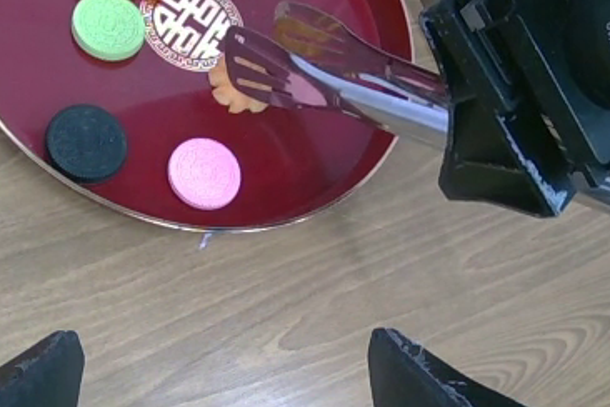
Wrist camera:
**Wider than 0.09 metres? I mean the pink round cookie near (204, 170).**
Nope

